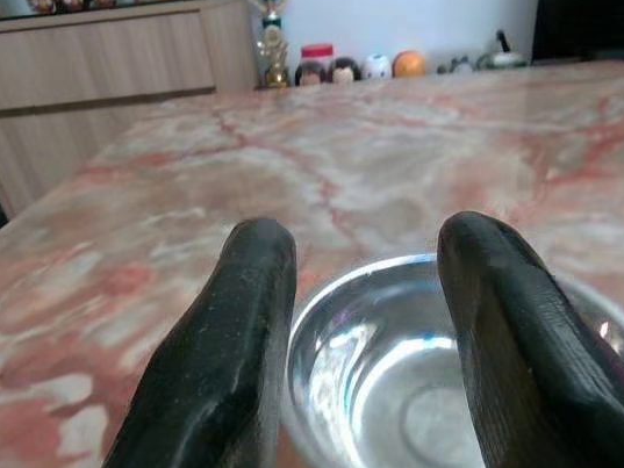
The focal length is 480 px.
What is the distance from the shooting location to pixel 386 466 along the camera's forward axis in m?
0.194

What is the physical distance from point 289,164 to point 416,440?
1.220 feet

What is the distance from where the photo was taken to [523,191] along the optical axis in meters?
0.405

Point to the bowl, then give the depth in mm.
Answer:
[420,400], 221 mm

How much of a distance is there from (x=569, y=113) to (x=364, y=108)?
284 mm

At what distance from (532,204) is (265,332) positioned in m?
0.368

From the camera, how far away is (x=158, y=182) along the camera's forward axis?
52.2 cm

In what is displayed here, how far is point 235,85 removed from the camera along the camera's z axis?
114.0 cm

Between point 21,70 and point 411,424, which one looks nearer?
point 411,424

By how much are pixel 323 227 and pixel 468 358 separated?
30.0 cm

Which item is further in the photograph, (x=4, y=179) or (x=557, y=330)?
(x=4, y=179)

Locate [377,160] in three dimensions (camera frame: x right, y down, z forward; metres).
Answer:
(0.071, -0.079, 0.506)

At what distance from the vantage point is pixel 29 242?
428 mm

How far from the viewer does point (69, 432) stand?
0.235 m

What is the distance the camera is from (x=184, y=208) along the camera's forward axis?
45.2cm

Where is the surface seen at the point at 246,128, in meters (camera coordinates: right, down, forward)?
(-0.094, -0.153, 0.681)

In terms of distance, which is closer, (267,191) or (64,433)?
(64,433)

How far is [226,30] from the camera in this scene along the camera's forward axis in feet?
3.586
